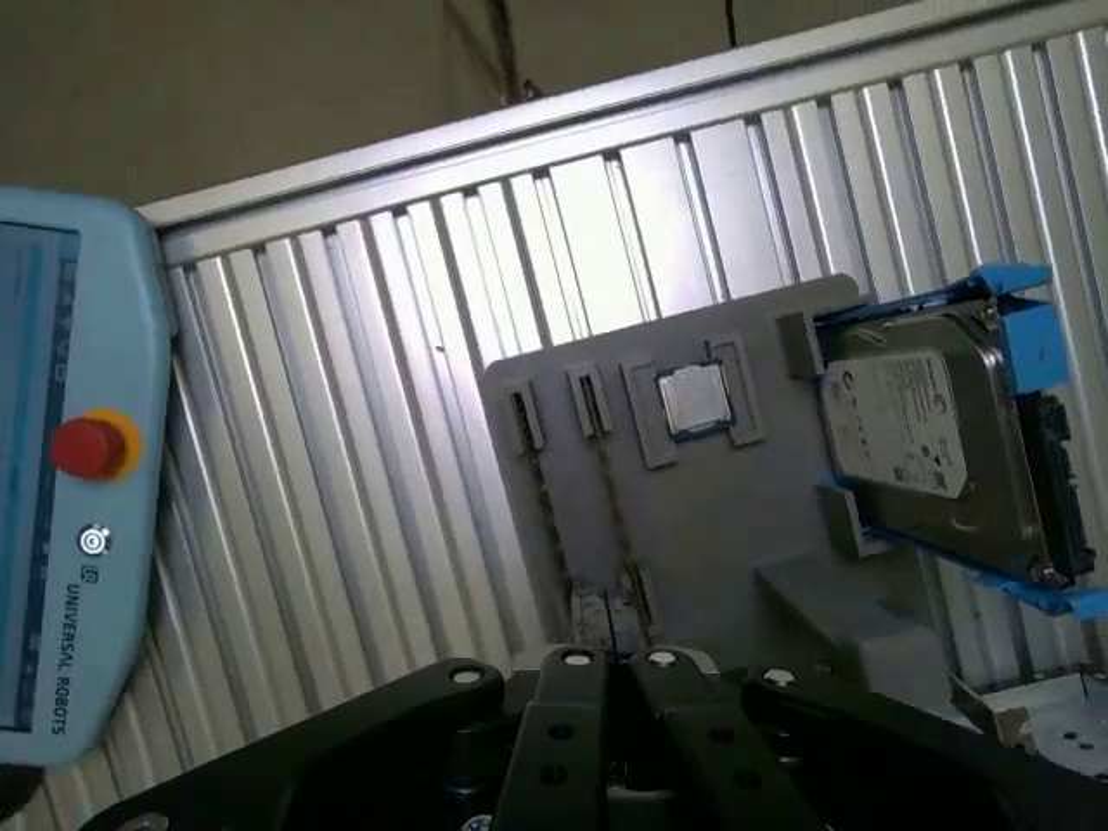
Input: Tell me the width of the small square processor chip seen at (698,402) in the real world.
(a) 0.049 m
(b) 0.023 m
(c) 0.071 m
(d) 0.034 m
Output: d
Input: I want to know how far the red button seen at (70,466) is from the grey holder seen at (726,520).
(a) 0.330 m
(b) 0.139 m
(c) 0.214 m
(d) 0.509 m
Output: a
